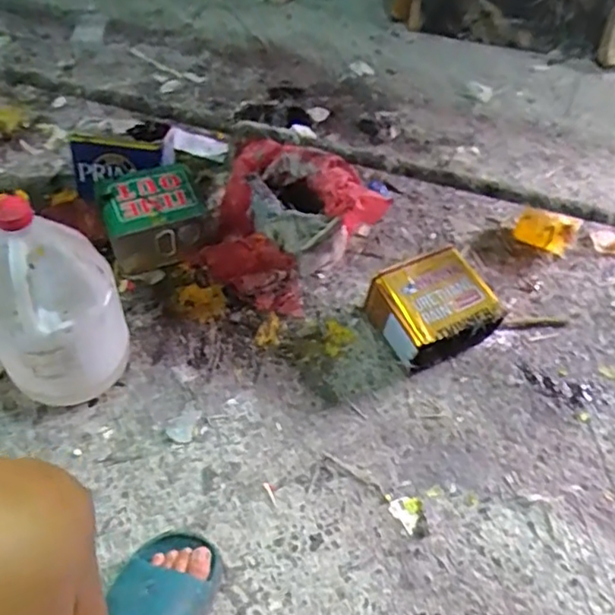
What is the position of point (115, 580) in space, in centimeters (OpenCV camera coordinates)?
(-23.8, 33.7, 74.1)

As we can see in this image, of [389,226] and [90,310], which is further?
[389,226]

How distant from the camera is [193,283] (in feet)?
3.399

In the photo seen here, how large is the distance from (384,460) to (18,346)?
0.515 m

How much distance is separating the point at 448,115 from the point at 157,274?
0.817 meters

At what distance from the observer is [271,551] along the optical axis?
779 millimetres

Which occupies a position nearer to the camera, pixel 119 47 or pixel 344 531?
pixel 344 531

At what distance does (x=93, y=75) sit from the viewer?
1.484m

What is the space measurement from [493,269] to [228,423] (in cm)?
57.9

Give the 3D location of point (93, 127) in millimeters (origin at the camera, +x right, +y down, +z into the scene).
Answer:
(-408, -345, 1147)

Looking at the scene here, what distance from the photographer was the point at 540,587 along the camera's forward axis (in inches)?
30.80

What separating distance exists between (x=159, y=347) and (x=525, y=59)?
4.289ft

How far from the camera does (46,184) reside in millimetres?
1145

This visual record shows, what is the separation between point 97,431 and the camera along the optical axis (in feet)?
2.812

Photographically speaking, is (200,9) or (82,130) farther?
(200,9)

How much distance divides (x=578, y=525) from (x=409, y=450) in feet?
0.818

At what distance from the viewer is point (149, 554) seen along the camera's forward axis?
28.80 inches

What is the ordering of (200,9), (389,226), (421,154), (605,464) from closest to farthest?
(605,464)
(389,226)
(421,154)
(200,9)

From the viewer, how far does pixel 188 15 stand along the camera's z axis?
1.955 metres

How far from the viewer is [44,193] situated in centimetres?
113.3

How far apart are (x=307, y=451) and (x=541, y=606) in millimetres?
362

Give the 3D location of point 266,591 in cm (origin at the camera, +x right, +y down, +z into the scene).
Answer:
(-5.2, 35.5, 75.2)

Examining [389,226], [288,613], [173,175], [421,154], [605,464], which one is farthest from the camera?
[421,154]
